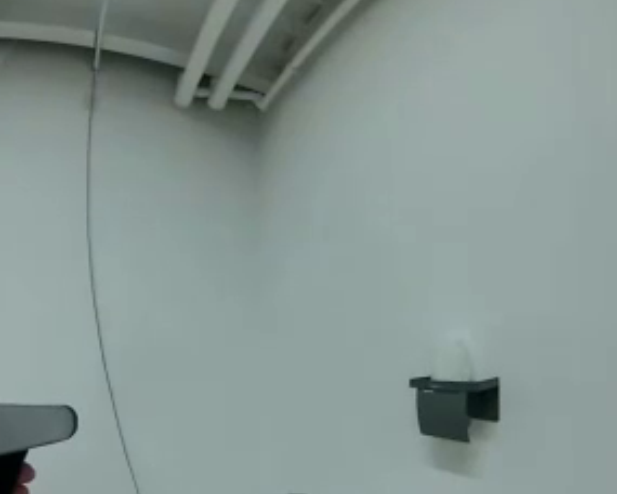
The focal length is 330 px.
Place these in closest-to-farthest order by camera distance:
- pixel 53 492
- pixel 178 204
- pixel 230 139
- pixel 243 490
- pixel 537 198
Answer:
pixel 537 198
pixel 53 492
pixel 243 490
pixel 178 204
pixel 230 139

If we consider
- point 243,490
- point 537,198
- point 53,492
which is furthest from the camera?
point 243,490

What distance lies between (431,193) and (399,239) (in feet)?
0.505

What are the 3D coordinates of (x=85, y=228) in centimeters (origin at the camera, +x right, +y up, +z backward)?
(-98.2, 12.8, -131.9)

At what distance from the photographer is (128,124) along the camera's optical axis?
160.3 cm

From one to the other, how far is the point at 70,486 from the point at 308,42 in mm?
2152

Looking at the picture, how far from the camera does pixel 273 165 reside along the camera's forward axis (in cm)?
172.8

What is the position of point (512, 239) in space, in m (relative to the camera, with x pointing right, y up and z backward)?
(0.437, 0.034, -0.663)

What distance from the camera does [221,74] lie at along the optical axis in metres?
1.630

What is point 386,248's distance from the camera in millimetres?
971

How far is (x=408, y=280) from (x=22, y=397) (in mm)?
1474

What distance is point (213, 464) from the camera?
1216 mm

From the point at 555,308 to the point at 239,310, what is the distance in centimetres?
131.3

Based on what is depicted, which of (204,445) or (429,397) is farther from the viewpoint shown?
(204,445)

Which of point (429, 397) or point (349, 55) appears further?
point (349, 55)

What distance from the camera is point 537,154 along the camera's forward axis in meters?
0.648

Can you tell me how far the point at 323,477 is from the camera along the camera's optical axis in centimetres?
96.5

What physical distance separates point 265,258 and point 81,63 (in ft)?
4.988

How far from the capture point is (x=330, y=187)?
4.184 feet

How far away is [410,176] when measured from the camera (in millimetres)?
952

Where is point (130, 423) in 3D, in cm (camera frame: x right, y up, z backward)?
(-75.5, -70.2, -111.9)

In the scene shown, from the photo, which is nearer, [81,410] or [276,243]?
[81,410]
